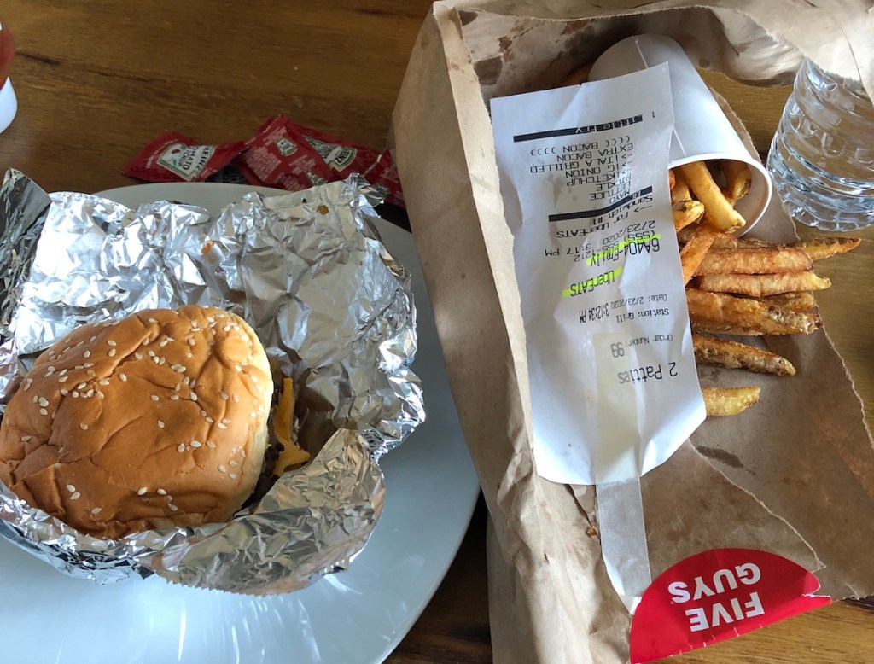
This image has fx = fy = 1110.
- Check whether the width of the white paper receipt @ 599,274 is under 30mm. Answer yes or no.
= No.
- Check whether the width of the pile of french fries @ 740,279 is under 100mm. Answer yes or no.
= Yes.
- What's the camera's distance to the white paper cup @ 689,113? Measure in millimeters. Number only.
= 481
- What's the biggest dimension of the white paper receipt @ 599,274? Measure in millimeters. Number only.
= 169
